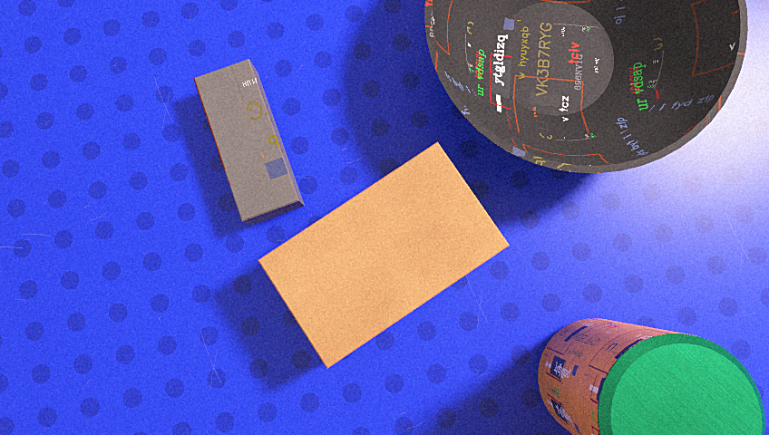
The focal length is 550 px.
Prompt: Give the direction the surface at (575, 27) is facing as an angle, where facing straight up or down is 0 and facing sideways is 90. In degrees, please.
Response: 0°

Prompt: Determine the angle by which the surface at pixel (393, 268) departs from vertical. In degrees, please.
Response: 90°

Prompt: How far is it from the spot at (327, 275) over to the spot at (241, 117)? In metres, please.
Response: 0.117 m

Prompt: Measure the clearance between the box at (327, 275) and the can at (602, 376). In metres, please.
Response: 0.065 m

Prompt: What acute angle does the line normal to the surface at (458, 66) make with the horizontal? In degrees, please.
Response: 39°

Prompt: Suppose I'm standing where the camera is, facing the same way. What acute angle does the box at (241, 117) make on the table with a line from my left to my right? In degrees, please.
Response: 70°

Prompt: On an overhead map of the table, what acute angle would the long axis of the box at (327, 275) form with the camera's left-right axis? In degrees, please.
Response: 34°

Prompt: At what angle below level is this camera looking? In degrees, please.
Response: 83°

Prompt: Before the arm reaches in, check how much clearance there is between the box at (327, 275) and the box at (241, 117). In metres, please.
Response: 0.020 m

